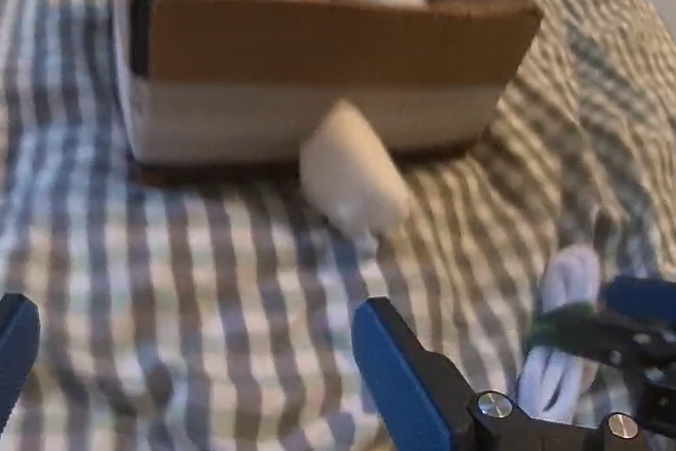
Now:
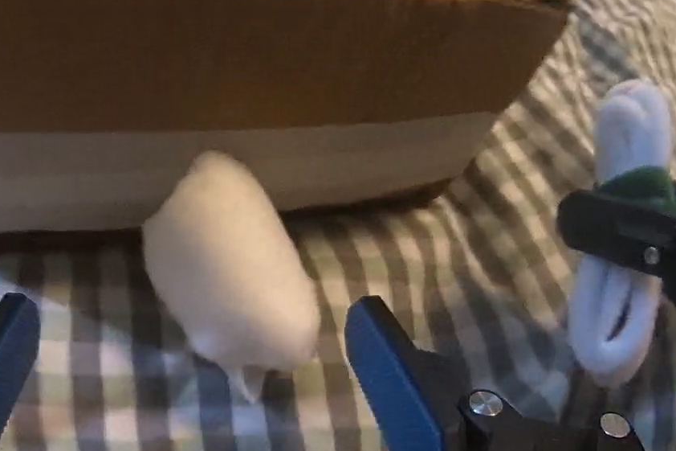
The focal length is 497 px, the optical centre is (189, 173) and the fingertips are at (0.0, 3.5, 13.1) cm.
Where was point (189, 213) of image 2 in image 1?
[332, 135]
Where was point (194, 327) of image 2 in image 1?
[338, 201]
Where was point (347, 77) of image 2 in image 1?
[412, 59]
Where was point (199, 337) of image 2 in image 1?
[342, 206]
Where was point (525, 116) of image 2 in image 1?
[524, 100]
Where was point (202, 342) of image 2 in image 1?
[344, 209]
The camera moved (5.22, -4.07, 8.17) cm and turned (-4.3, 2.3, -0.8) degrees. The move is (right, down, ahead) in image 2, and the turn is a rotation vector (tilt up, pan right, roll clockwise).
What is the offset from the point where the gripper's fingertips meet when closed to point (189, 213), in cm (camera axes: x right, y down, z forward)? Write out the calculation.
Match in image 1: (332, 135)
Lens distortion: small
Corrected for the turn = (332, 135) rotated by (4.3, -2.3, 0.8) degrees = (313, 100)
Parallax in x = 313 - 189 = 124 px
Pixels from centre = 313 - 189 = 124 px
Depth = (focal length * move right - pixels from centre * move ahead) / parallax = (497 * 5.22 - 124 * 8.17) / 124 = (2594.34 - 1013.08) / 124 = 1581.26 / 124 = 12.8 cm
Right of the camera = (x - centre x) * depth / focal length = (189 - 189) * 12.8 / 497 = 0.0 cm
Down from the camera = (y - centre y) * depth / focal length = (213 - 173) * 12.8 / 497 = 1.0 cm
Offset = (right, down, depth) - fingertips = (0.0, 1.0, 12.8) - (0.0, 3.5, 13.1) = (0.0, -2.5, -0.3) cm
Between the fingers? no
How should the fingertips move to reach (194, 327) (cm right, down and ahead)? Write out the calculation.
Match in image 1: (338, 201)
Lens distortion: small
Corrected for the turn = (338, 201) rotated by (4.3, -2.3, 0.8) degrees = (316, 165)
Parallax in y = 165 - 327 = -162 px
Pixels from centre = 165 - 173 = -8 px
Depth = (focal length * move down - pixels from centre * move ahead) / parallax = (497 * (-4.07) - (-8) * 8.17) / (-162) = (-2022.79 - (-65.36)) / (-162) = -1957.43 / (-162) = 12.1 cm
Right of the camera = (x - centre x) * depth / focal length = (194 - 189) * 12.1 / 497 = 0.1 cm
Down from the camera = (y - centre y) * depth / focal length = (327 - 173) * 12.1 / 497 = 3.7 cm
Offset = (right, down, depth) - fingertips = (0.1, 3.7, 12.1) - (0.0, 3.5, 13.1) = (0.1, 0.2, -1.0) cm
Between the fingers? yes
